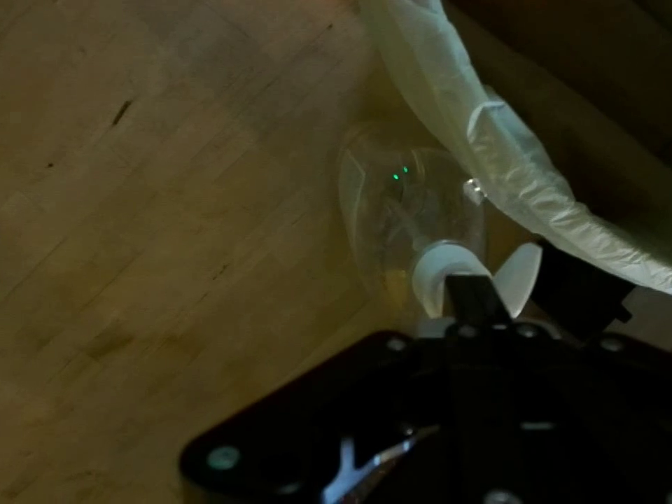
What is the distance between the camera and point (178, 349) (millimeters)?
Close to 452 mm.

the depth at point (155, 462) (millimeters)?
Somewhere near 486 mm.

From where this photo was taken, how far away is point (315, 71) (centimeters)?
Close to 38.8 cm.

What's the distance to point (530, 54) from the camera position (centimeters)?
Around 30.3 cm.

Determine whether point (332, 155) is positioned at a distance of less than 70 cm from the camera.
yep

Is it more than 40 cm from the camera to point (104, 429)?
yep

